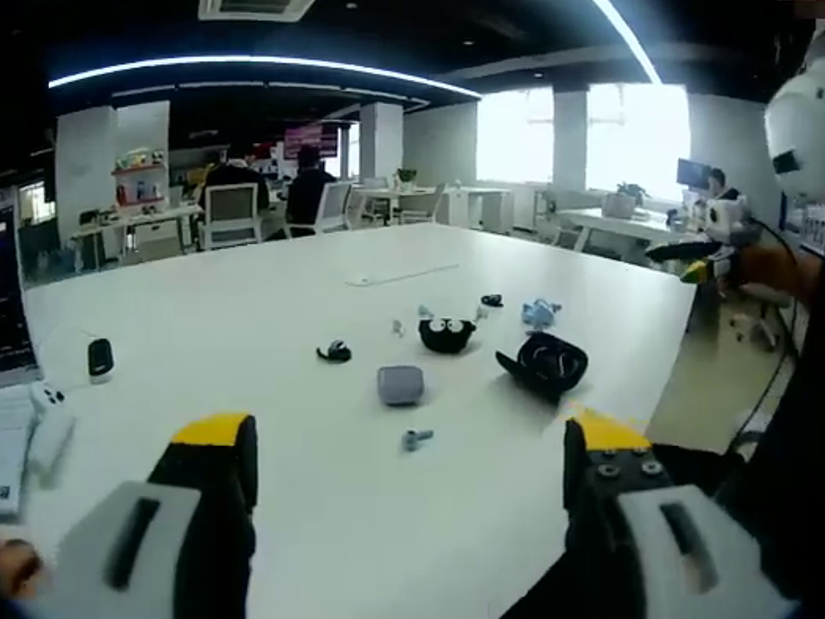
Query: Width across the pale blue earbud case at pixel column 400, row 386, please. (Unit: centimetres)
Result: About 4.9 cm
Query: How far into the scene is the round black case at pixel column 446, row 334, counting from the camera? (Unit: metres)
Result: About 0.423 m
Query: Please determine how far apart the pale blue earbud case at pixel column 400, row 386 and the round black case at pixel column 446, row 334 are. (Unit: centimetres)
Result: About 11.9 cm
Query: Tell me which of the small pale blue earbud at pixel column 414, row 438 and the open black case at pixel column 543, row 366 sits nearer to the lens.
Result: The small pale blue earbud
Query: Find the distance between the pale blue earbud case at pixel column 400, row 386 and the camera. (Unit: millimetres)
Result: About 323 mm
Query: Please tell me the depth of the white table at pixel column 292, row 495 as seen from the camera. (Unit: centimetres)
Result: About 20.3 cm
